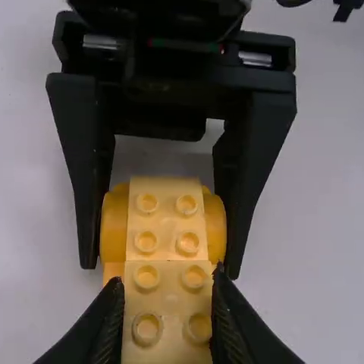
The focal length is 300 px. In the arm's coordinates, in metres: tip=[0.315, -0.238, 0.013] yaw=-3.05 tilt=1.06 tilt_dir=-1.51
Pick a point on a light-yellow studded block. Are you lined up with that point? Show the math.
Light-yellow studded block: at (168, 306)
Going straight down, the gripper lands at: (168, 294)
Offset right in the image ≈ 0.001 m
Offset up in the image ≈ -0.004 m
Image right, in the arm's axes = (cos(yaw), sin(yaw)) = (cos(-3.05), sin(-3.05)) = (-0.996, -0.091)
Image up, in the arm's axes = (-sin(yaw), cos(yaw)) = (0.091, -0.996)
Move = offset right * image right + offset up * image up = 0.001 * (-0.996, -0.091) + (-0.004) * (0.091, -0.996) = (-0.001, 0.004) m
Target = tip + move = (0.315, -0.238) + (-0.001, 0.004) = (0.314, -0.234) m
Distance to move = sqrt((-0.001)^2 + 0.004^2) = 0.004 m
Lined up (within 0.02 m)? 0.004 < 0.02, so yes
